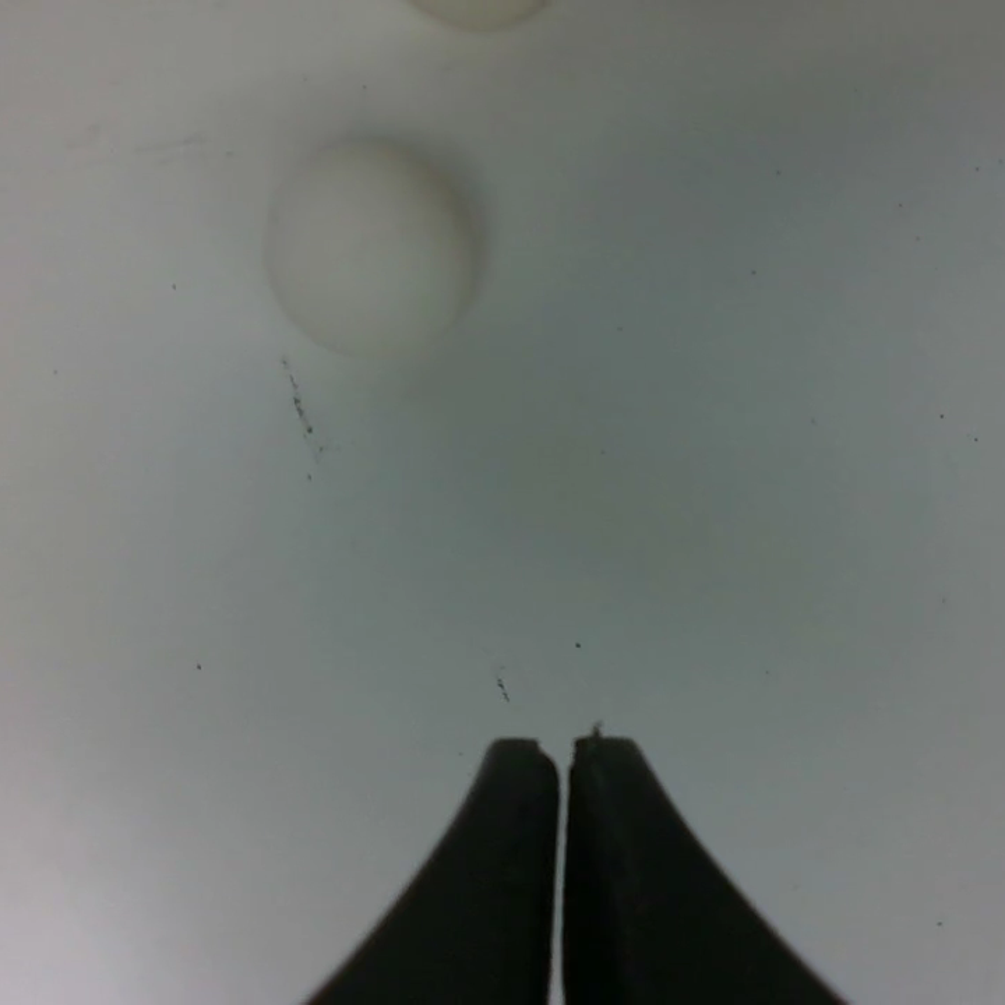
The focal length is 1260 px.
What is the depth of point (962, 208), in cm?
29.2
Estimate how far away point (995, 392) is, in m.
0.29
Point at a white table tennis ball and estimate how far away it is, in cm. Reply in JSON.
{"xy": [369, 232], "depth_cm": 25.6}
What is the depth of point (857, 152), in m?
0.29
